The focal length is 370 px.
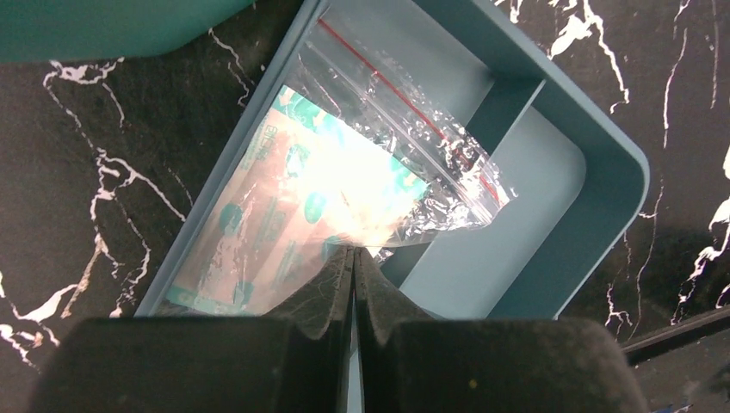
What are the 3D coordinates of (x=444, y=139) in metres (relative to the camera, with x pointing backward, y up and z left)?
(-0.136, 0.026, -0.032)

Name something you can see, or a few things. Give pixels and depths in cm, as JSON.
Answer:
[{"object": "tray", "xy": [594, 172], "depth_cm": 17.1}, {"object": "bagged packet", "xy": [345, 184], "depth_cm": 13.7}]

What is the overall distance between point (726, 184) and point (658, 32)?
110 mm

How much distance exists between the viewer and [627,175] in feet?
0.51

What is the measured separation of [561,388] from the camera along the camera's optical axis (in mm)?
30

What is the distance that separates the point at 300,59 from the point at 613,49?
133 millimetres

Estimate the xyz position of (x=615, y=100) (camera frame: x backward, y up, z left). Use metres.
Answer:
(-0.166, 0.050, -0.116)

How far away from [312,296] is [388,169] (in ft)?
0.20

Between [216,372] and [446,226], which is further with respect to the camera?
[446,226]

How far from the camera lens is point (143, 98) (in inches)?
4.63

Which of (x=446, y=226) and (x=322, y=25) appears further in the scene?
(x=446, y=226)

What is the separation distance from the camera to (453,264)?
173 mm

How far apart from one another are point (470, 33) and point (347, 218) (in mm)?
78

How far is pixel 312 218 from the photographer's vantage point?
0.457 ft

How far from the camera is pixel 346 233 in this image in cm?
14.3

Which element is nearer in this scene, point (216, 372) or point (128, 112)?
point (216, 372)

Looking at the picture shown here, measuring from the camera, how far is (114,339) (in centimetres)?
3.2

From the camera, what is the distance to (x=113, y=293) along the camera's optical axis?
0.14m
